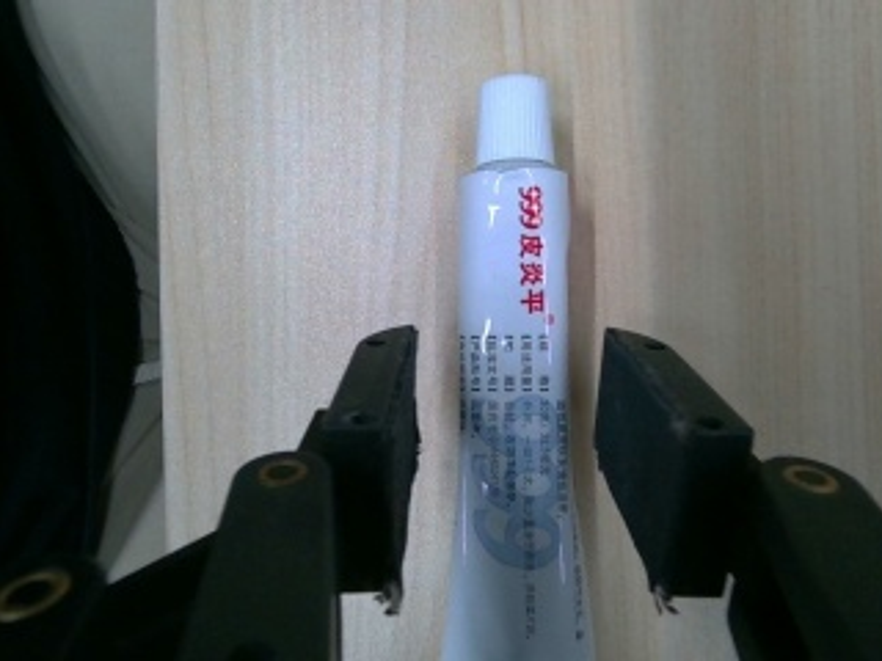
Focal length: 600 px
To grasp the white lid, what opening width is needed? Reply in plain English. For the white lid, the width is 13 mm.
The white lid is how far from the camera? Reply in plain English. From where the picture was taken, the white lid is about 109 mm away.
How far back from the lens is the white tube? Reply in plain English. Measured from the camera, the white tube is 91 mm away.
